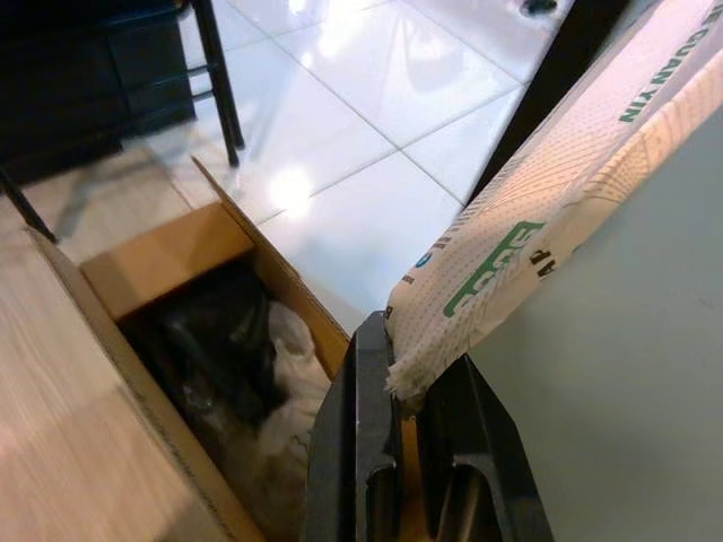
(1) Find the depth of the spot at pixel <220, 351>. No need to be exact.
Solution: It's roughly 53cm from the lens.
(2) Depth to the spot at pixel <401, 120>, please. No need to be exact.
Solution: Around 113cm.
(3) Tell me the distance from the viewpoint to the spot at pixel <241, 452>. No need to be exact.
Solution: 53cm from the camera.
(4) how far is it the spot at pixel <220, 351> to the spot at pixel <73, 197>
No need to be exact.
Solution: I'd say 59cm.
